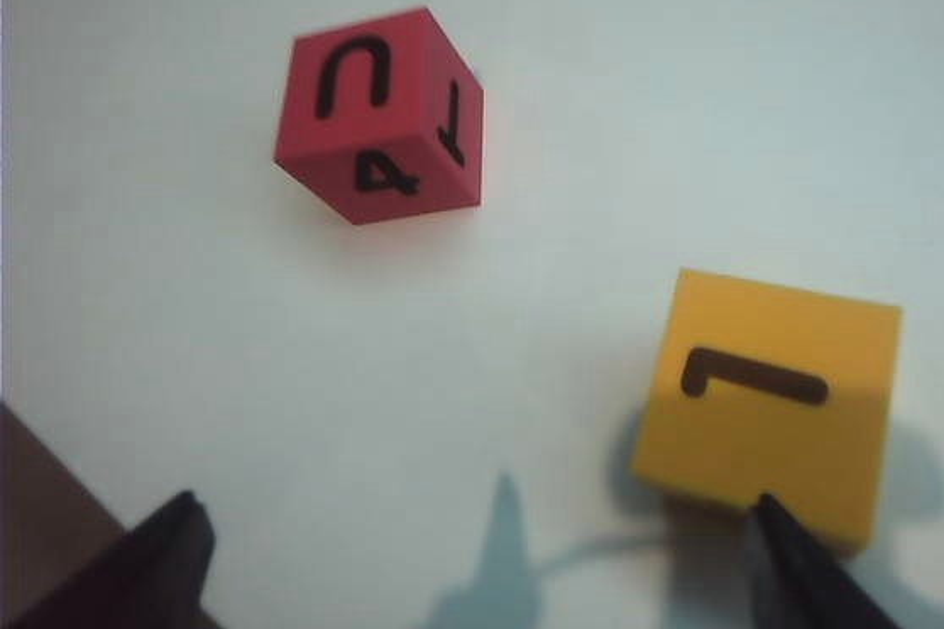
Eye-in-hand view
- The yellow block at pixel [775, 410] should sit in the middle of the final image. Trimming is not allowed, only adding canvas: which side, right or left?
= right
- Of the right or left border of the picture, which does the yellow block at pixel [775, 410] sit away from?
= left
